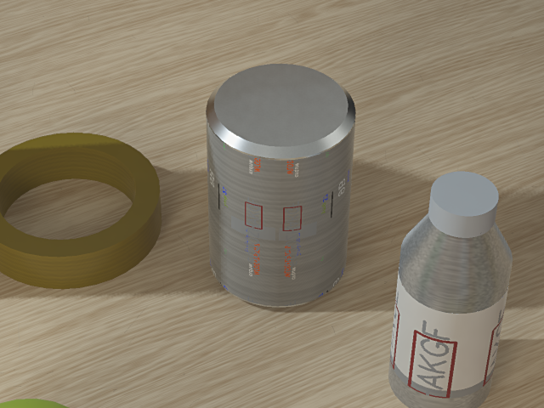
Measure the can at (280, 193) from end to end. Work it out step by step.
Physical size: about 12.6 cm
Opposite edges: (280, 64), (280, 307)
Apparent size = 307 - 64 = 243 px
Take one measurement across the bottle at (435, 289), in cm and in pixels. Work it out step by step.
Physical size: about 5.0 cm
Opposite edges: (397, 285), (505, 297)
Apparent size = sqrt((505 - 397)^2 + (297 - 285)^2) = 109 px
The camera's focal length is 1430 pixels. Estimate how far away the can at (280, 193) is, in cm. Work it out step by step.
Distance = focal length * physical size / apparent size = 1430 * 12.6 / 243 = 74.1 cm
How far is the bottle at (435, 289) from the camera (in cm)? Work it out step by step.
Distance = focal length * physical size / apparent size = 1430 * 5.0 / 109 = 65.6 cm
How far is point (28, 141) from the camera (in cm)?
81.5
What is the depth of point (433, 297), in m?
0.648
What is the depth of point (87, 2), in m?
0.961
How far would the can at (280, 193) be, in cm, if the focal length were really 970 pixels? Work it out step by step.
Distance = focal length * physical size / apparent size = 970 * 12.6 / 243 = 50.3 cm
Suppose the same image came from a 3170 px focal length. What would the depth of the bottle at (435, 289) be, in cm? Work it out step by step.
Distance = focal length * physical size / apparent size = 3170 * 5.0 / 109 = 145.4 cm
